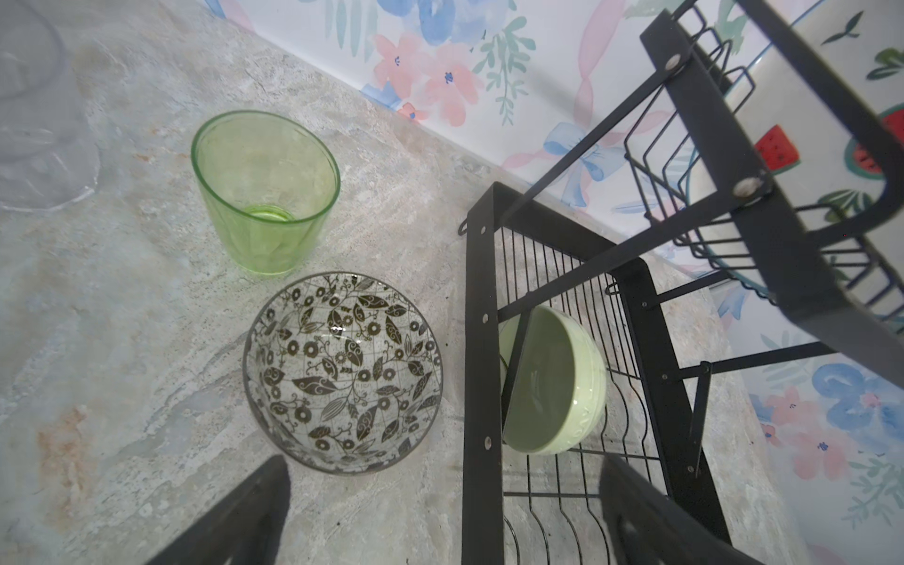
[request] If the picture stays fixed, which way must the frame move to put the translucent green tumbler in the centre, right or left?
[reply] Left.
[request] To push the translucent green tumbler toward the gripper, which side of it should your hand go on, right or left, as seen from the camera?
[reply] Left.
